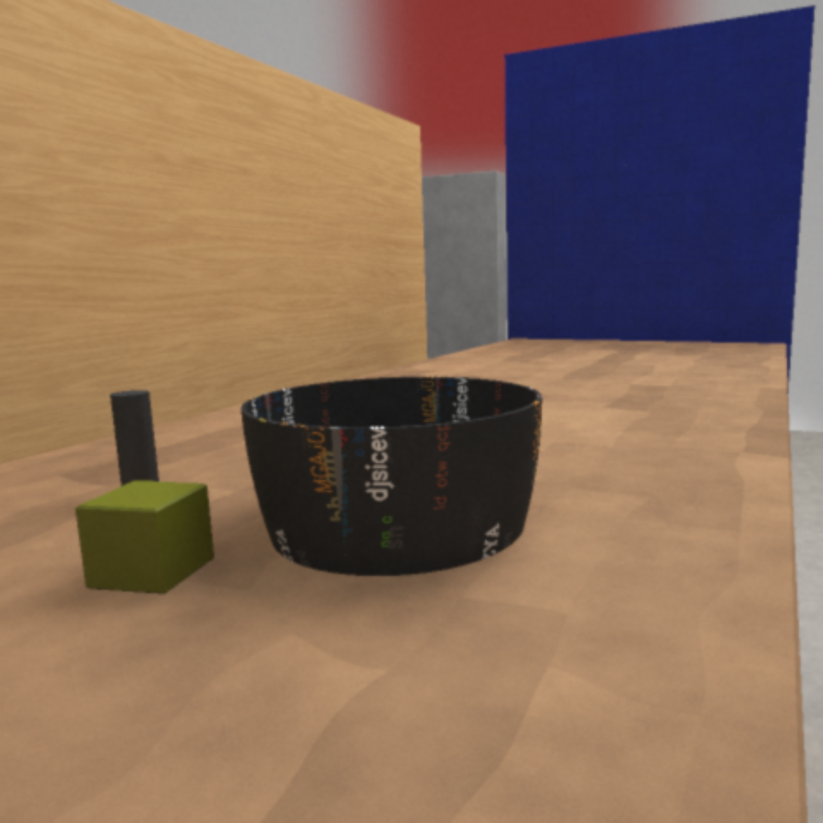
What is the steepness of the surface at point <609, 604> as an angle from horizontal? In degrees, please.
~0°
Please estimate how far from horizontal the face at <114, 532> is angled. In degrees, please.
~90°
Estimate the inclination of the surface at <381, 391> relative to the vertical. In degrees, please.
~2°
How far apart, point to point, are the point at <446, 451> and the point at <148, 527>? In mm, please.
~133 millimeters
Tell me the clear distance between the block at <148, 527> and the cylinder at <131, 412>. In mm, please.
~98 millimeters
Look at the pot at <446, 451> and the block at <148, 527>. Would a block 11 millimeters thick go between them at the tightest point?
yes
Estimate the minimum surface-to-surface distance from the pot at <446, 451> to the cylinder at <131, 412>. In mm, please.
~92 millimeters
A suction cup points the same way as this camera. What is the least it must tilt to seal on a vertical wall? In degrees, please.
~11°
